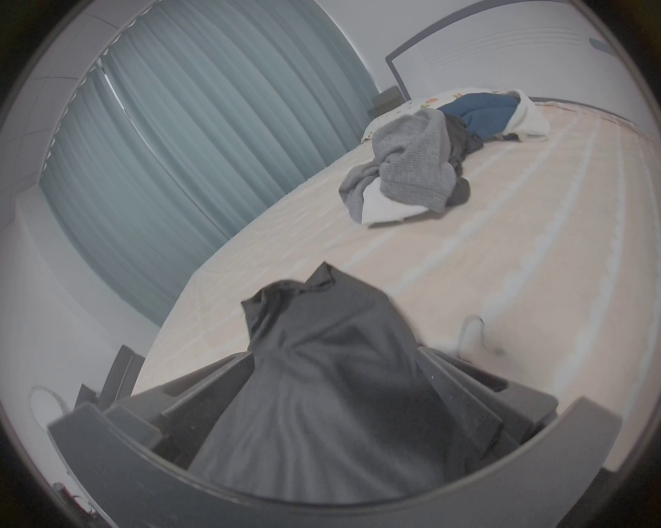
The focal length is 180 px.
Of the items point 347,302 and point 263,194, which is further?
point 263,194

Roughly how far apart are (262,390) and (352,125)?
165.5 cm

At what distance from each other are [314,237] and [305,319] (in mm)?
200

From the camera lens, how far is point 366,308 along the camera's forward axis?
6.35 inches

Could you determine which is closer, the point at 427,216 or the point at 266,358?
the point at 266,358

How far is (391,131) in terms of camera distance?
0.764 feet

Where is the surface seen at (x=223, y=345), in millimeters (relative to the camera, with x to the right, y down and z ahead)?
(-186, 142, 266)

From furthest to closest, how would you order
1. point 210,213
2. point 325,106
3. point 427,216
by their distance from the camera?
point 210,213
point 325,106
point 427,216

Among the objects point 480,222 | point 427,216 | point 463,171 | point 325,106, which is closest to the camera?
point 480,222

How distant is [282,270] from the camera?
33.1 cm

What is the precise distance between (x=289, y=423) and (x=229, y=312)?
284 millimetres

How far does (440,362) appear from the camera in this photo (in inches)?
2.74

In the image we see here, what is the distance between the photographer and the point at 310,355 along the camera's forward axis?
16.0 centimetres

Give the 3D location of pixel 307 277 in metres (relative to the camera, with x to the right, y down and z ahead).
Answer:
(-0.035, 0.021, 0.267)

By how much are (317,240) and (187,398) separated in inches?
12.31

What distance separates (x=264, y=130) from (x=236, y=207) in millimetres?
634

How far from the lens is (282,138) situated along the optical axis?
1129mm

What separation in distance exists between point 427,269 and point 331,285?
108 millimetres

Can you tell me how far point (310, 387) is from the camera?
0.137 metres

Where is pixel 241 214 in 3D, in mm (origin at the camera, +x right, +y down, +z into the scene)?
(-725, -408, 1338)

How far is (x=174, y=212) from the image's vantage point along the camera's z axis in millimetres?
1189

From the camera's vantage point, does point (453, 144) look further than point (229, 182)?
No

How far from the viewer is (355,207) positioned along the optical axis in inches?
11.53
